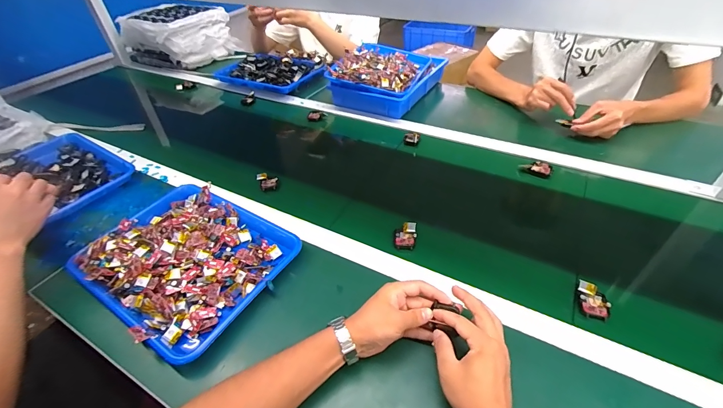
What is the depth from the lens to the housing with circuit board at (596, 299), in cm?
49.3
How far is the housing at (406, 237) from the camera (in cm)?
60.1
